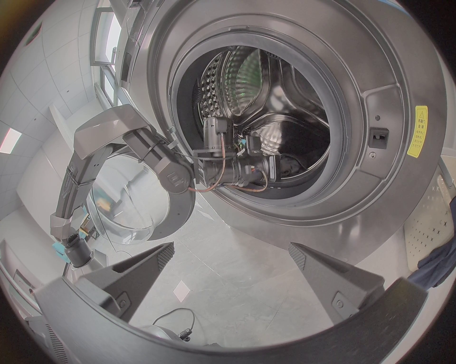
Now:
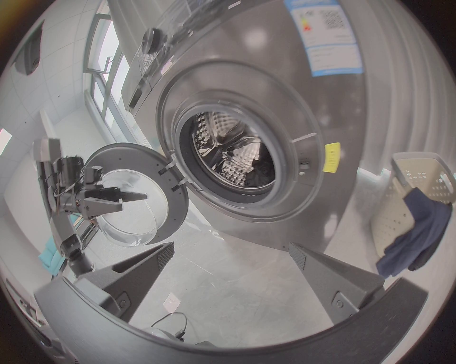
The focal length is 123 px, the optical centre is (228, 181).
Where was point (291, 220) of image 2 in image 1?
[331, 226]
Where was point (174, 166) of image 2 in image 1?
[175, 147]
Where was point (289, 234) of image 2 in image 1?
[322, 241]
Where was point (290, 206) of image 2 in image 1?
[336, 207]
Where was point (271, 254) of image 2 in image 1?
[292, 260]
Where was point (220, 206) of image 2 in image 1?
[234, 200]
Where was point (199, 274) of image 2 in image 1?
[206, 274]
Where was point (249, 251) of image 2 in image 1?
[266, 253]
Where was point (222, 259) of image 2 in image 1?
[234, 260]
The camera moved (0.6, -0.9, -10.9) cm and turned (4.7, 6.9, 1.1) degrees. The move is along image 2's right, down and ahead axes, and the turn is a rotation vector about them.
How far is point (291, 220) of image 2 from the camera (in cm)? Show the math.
Same point in image 1: (331, 226)
Lens distortion: too large to triangulate
Estimated depth: about 31.5 cm
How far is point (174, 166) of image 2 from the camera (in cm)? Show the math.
Same point in image 1: (175, 147)
Lens distortion: small
With the camera's turn undone = (175, 147) rotated by (-4.7, -6.9, -1.1) degrees = (157, 157)
Parallax in x = 157 - 174 = -17 px
Pixels from centre = 157 - 228 = -71 px
Depth = (focal length * move right - pixels from centre * move ahead) / parallax = (123 * 0.6 - (-71) * (-10.9)) / (-17) = (73.8 - 773.9) / (-17) = -700.1 / (-17) = 41.2 cm
